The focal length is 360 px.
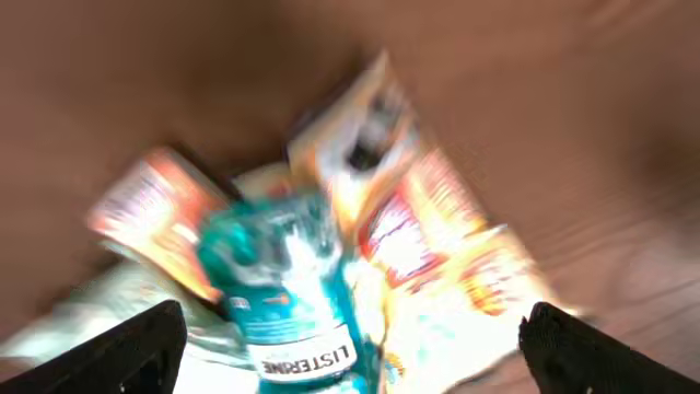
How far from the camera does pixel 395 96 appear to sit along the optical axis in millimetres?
231

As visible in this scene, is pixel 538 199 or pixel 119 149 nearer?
pixel 119 149

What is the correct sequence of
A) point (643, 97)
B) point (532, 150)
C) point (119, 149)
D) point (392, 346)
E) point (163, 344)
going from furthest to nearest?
point (643, 97)
point (532, 150)
point (392, 346)
point (119, 149)
point (163, 344)

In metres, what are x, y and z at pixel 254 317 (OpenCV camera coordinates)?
(-0.047, 0.057, 0.169)

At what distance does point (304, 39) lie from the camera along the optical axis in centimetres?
21.7

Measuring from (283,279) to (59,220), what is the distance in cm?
13.1

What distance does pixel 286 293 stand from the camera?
0.550ft

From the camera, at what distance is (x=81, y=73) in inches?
7.48

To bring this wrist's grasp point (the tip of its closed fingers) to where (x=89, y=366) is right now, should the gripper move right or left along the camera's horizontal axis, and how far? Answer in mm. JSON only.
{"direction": "left", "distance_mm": 46}

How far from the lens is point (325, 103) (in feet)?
0.72

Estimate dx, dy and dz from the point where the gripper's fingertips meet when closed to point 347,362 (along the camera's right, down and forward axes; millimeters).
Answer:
(-2, 51, 86)

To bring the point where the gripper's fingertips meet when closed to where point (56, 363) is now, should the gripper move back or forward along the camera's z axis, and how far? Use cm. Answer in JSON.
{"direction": "back", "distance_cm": 3.3}

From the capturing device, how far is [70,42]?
0.618ft

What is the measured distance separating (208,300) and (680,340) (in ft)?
1.24

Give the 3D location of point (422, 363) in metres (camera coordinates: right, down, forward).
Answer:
(0.049, 0.114, 0.243)

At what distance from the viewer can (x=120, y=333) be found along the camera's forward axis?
0.07 meters

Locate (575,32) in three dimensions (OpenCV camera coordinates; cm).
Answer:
(16.7, -12.3, 26.2)

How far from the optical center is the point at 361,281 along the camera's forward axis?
22.8 centimetres

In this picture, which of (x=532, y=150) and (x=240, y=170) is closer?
(x=240, y=170)

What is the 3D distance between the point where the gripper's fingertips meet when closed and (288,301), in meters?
0.08

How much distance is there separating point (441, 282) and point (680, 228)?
222 mm

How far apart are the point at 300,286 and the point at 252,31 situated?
0.15 metres

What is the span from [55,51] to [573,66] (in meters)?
0.33

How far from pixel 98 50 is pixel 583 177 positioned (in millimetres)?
330

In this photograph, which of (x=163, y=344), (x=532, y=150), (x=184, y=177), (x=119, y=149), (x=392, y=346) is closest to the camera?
(x=163, y=344)

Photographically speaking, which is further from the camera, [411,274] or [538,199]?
[538,199]

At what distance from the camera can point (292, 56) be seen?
0.706 ft
